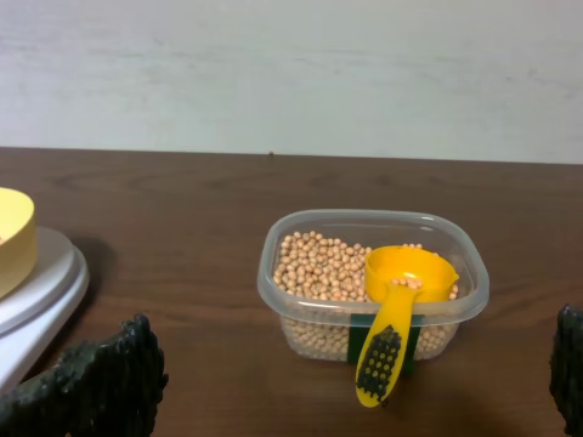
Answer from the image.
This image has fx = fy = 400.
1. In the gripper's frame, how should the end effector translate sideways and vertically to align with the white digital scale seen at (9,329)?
Left: 23.0 centimeters; down: 10.8 centimeters.
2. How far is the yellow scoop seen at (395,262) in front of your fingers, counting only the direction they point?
19.2 centimeters.
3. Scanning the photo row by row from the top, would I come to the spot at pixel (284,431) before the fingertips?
No.
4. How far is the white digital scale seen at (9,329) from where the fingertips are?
28.8 centimeters.
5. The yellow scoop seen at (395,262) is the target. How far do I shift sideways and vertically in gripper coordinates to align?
Right: 3.6 centimeters; down: 8.9 centimeters.
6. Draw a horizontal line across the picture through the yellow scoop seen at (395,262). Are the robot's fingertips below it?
Yes.
